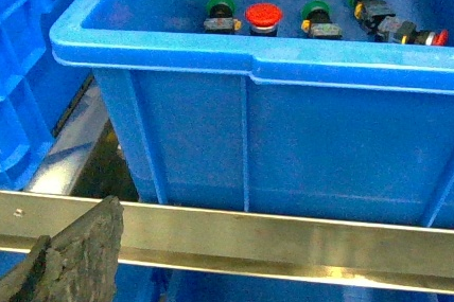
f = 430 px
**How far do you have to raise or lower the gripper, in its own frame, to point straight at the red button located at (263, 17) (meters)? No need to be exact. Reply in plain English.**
The TCP, moving up or down in the gripper frame to center on the red button located at (263, 17), needs to go 0.08 meters down.

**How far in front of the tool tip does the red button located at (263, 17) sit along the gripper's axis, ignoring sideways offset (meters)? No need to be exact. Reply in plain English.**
Moving straight along its axis, the tool tip reaches the level of the red button located at (263, 17) after 0.43 meters.

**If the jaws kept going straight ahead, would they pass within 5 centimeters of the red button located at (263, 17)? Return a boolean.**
False

